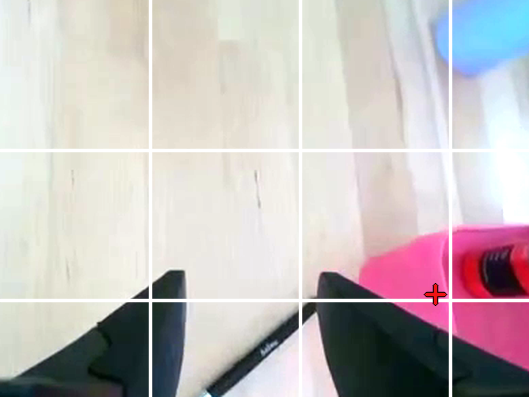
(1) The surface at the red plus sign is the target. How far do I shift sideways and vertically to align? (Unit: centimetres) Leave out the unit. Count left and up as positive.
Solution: (-9.4, -5.3)
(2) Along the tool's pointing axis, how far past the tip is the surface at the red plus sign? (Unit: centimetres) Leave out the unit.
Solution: 8.7
